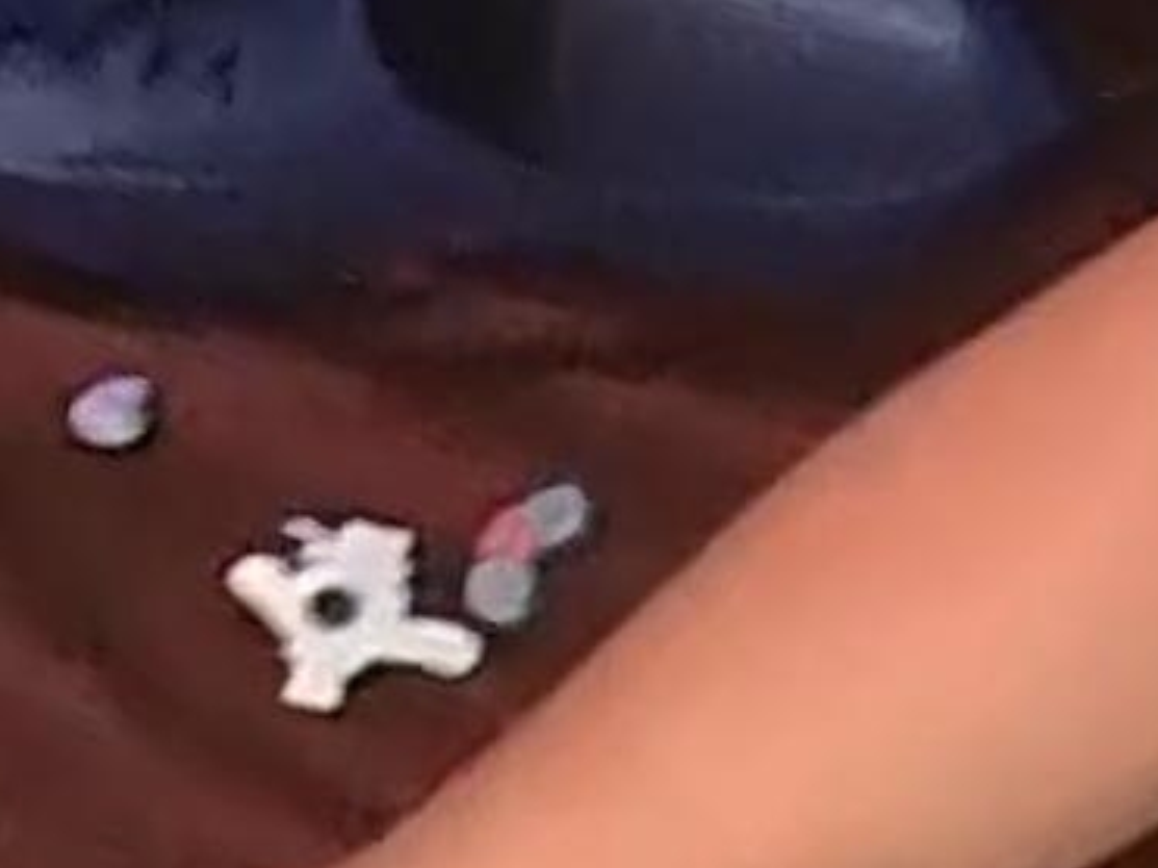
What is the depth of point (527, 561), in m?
0.565
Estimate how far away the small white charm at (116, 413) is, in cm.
58.4
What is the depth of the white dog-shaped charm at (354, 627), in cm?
56.3
